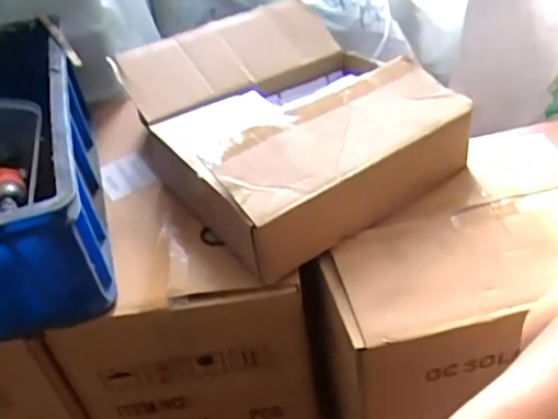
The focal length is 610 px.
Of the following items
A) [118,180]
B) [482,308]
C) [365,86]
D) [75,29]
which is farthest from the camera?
[75,29]

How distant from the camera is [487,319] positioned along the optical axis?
0.551m

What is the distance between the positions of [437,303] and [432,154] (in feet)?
0.548

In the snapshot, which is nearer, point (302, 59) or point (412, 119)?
point (412, 119)

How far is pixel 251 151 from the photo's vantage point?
1.987 ft

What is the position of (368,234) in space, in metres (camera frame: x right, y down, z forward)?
(0.094, 0.026, 0.638)

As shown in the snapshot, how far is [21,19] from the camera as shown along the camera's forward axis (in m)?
0.781

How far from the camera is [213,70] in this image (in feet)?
2.496

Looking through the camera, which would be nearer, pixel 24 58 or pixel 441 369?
pixel 441 369

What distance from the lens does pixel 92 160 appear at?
0.775 meters

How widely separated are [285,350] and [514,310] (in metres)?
0.248

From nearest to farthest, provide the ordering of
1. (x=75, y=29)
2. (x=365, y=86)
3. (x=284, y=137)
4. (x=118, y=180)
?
(x=284, y=137) < (x=365, y=86) < (x=118, y=180) < (x=75, y=29)

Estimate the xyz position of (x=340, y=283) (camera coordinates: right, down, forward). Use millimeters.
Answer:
(60, 73, 597)

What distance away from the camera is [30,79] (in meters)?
0.820

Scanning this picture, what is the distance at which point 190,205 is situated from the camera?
0.682m

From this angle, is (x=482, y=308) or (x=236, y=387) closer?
(x=482, y=308)

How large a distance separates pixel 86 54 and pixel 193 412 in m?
0.511

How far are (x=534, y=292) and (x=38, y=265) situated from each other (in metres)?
0.452

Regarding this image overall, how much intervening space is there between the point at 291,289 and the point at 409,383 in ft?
0.492

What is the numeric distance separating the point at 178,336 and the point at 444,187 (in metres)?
0.328

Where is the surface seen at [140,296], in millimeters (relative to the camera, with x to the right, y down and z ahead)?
(-141, 89, 623)

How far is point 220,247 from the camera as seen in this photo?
25.48 inches

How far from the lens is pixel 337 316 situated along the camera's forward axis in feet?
1.946
